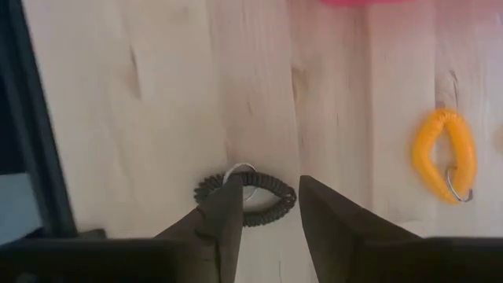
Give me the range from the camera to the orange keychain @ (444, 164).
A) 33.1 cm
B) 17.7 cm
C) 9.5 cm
B)
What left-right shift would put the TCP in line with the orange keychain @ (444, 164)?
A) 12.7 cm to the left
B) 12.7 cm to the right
B)
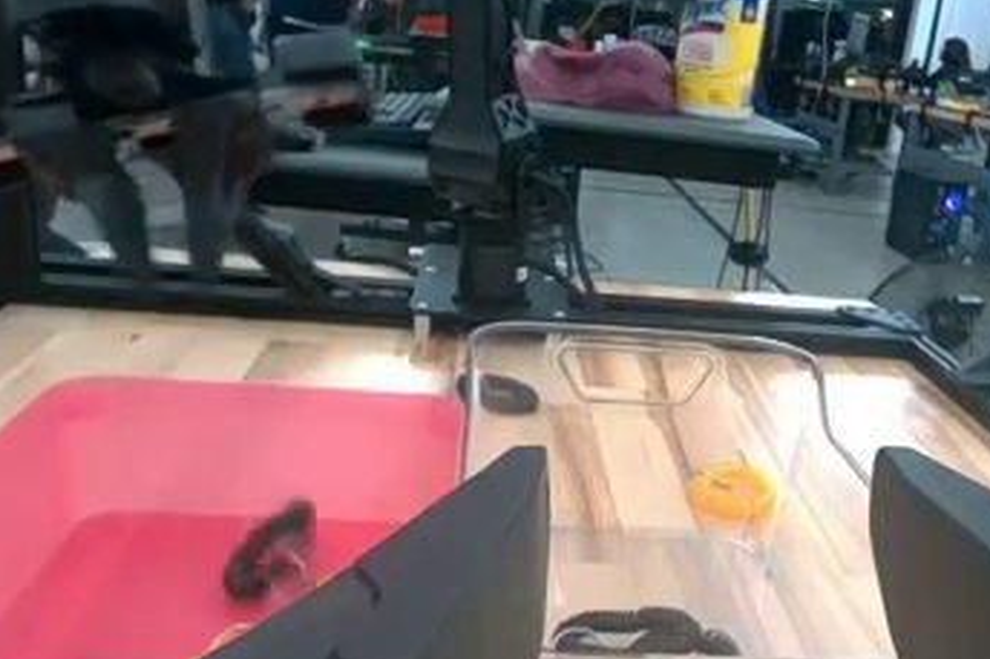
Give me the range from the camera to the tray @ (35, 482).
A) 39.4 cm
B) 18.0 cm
A)
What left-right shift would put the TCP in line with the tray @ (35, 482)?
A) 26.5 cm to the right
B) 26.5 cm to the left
B)
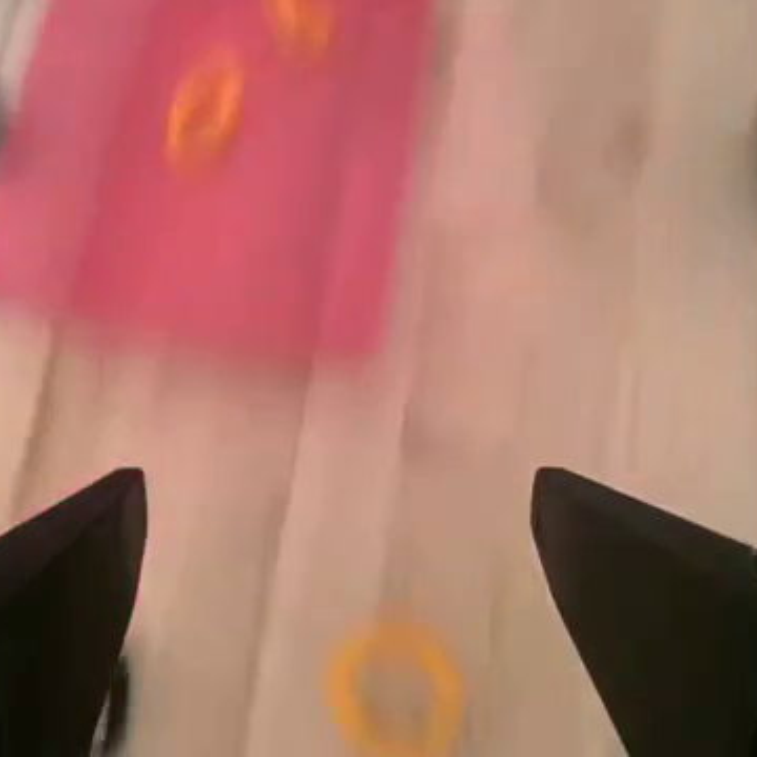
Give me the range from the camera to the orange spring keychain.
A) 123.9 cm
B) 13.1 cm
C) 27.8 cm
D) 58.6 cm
C)
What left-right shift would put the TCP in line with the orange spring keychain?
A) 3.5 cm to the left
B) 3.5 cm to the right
B)
